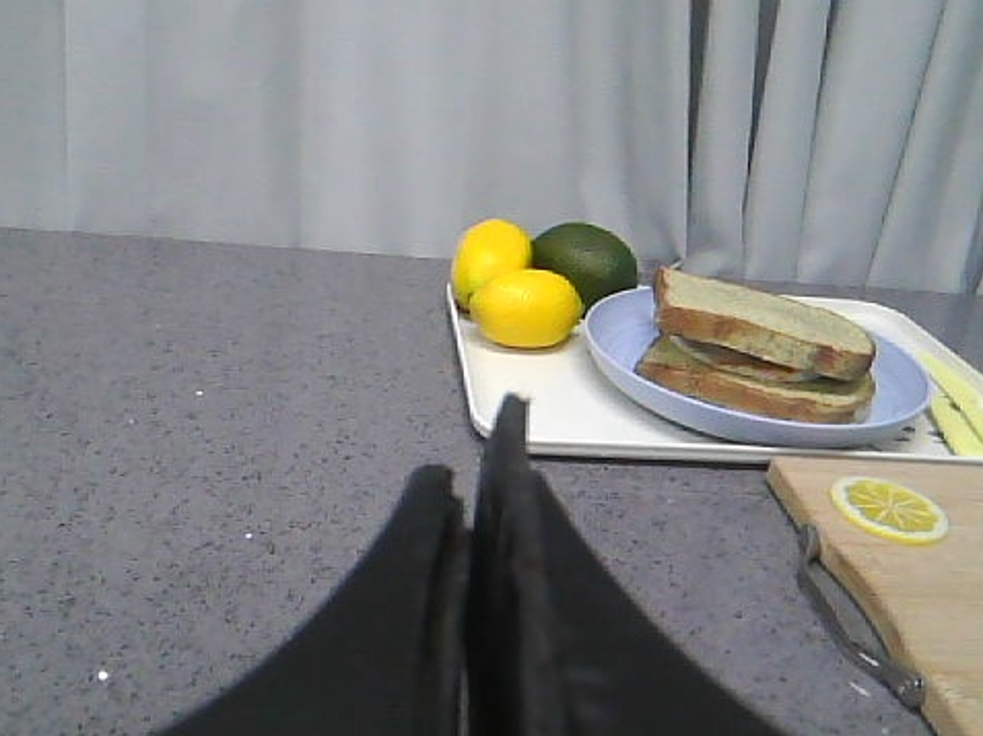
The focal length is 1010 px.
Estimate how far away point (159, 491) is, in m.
0.505
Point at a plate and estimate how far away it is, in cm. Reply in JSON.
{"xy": [621, 320], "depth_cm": 72.7}
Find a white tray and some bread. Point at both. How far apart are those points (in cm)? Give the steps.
White tray: pixel (580, 417), depth: about 62.6 cm
Bread: pixel (782, 330), depth: about 62.5 cm
Difference across the image: about 13.5 cm
Depth difference = 62.6 - 62.5 = 0.1 cm
Distance = sqrt(difference across the image^2 + depth difference^2) = sqrt(13.5^2 + 0.1^2) = 13.5 cm
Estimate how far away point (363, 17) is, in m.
0.814
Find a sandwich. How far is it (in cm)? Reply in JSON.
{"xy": [740, 347], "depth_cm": 62.4}
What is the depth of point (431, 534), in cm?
10.4
